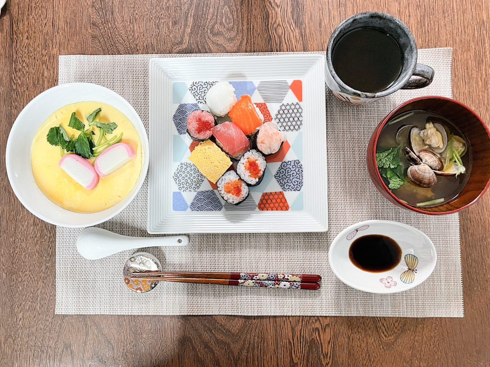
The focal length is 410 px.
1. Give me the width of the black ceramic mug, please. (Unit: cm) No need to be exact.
11
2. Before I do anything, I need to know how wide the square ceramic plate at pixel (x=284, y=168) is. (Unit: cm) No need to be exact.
22
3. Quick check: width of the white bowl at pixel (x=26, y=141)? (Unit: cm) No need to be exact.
14
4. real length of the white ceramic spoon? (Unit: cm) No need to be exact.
13
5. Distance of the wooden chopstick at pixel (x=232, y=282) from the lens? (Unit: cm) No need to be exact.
46
